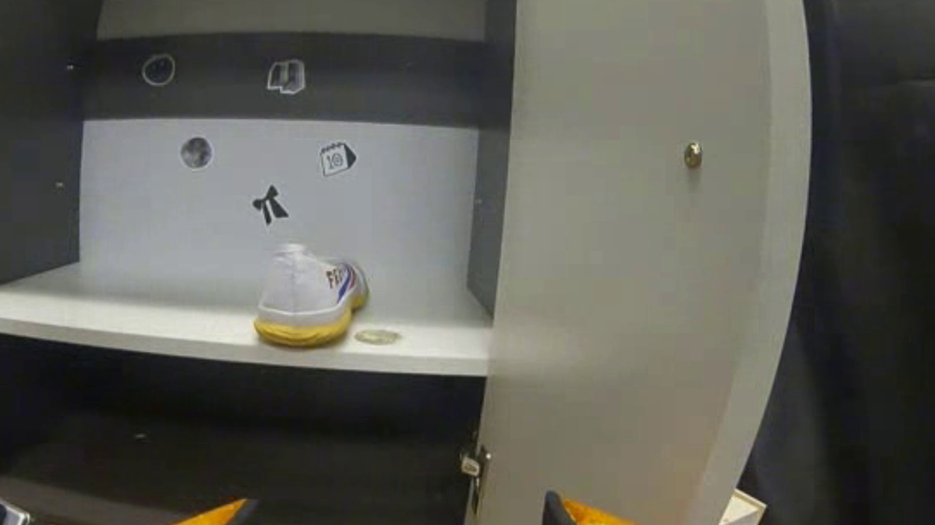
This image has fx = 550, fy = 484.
### Judging by the image, how wide do you think the white canvas shoe is in meters?
0.065

### I want to know how far the white canvas shoe is from the camera. (in meters)
0.382

